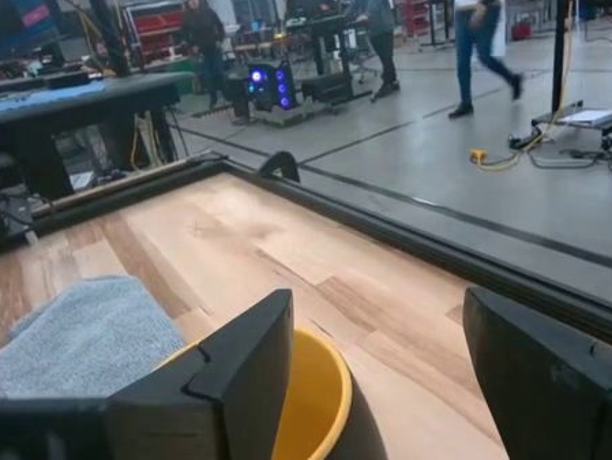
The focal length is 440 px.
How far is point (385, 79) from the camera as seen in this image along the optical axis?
5067 millimetres

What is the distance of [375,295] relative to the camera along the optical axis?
383mm

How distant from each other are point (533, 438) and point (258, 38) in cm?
555.8

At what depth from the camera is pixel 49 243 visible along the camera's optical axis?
0.65 metres

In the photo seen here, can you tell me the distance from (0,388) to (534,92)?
4.96m

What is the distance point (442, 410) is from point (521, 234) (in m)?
2.08

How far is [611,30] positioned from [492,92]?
4.191 feet

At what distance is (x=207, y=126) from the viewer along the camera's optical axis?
559.0 centimetres

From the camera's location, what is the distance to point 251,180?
723mm

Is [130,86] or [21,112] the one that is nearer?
[21,112]

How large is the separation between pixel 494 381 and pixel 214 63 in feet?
18.33

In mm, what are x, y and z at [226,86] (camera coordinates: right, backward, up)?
(-931, -5314, 1703)

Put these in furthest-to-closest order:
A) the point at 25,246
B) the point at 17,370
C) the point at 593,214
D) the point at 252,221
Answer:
the point at 593,214 > the point at 25,246 > the point at 252,221 > the point at 17,370

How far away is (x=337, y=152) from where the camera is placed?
3818mm

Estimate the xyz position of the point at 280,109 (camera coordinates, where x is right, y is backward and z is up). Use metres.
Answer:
(-0.280, -4.943, 1.335)

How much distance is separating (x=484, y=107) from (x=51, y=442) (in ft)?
15.41

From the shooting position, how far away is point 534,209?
228.9 cm

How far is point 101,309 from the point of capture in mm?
399

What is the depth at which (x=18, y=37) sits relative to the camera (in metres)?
0.98

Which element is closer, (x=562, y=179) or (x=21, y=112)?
(x=21, y=112)

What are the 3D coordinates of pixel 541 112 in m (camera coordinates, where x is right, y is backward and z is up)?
(2.069, -3.721, 1.029)

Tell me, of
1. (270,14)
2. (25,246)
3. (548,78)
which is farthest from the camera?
(270,14)

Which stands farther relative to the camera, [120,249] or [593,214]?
[593,214]
